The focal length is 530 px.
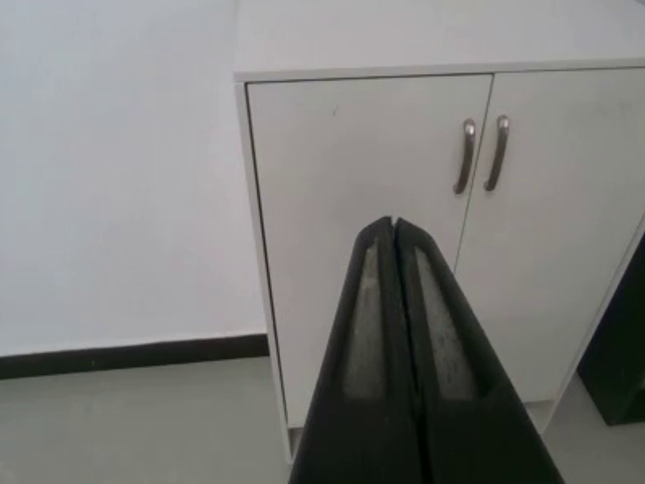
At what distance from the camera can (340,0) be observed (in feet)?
2.115

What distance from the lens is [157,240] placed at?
94.0 cm

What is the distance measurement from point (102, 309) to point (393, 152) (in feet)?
2.415

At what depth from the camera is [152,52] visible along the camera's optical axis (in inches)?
29.06

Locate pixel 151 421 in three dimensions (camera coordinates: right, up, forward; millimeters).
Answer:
(-336, -354, 1051)

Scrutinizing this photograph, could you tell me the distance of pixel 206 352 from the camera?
1.132 meters

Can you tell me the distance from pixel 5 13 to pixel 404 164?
1.785 feet

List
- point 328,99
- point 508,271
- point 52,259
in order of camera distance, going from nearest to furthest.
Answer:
point 328,99 → point 508,271 → point 52,259

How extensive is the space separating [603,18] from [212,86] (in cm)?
51.2

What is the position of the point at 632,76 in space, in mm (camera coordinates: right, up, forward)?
(316, 168, 525)

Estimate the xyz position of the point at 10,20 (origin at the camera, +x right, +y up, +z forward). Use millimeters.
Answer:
(-394, 281, 700)

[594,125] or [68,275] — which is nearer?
[594,125]

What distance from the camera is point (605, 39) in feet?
1.798

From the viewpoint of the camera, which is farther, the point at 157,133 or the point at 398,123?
the point at 157,133

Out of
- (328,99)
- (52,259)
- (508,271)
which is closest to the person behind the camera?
(328,99)

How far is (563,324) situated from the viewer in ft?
2.553

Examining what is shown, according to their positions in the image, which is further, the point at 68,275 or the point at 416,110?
the point at 68,275

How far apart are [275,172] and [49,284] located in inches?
25.65

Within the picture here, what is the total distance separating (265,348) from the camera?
1.141 meters

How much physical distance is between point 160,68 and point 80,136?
0.169 meters

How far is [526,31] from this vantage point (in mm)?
567

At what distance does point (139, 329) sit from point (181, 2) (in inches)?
25.34

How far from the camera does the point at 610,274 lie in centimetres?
71.4
